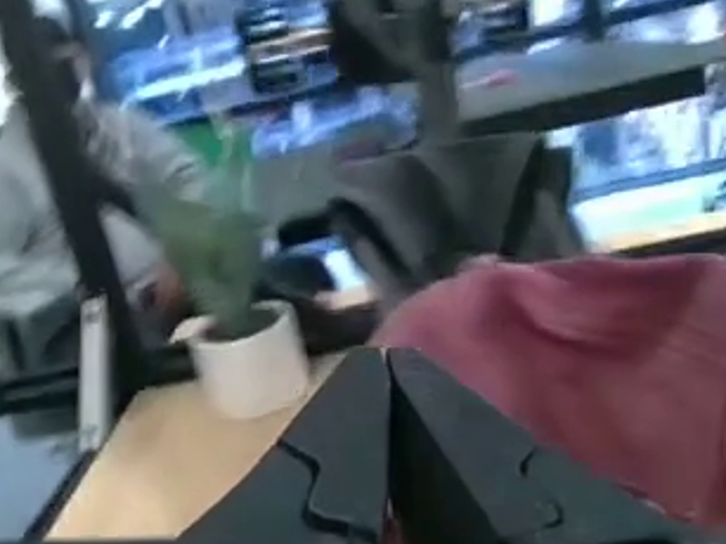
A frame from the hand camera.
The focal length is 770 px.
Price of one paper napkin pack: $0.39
(1) Which has the larger distance to the camera, the spot at pixel (519, 450) or the spot at pixel (616, 178)?
Solution: The spot at pixel (616, 178)
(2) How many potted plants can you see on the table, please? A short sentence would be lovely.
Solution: There is one potted plant on the table.
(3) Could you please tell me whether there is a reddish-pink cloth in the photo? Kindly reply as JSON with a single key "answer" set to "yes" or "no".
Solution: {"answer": "yes"}
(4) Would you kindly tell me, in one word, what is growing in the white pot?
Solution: Plant
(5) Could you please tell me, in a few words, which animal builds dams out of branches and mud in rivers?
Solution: The beaver
(6) the spot at pixel (429, 372) vs the spot at (639, 386), which is further away
Solution: The spot at (639, 386)
(7) I'd like the distance from the camera to the spot at pixel (689, 171).
Solution: 347.6 centimeters
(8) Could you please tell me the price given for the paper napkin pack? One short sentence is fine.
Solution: The paper napkin pack costs $0.39.
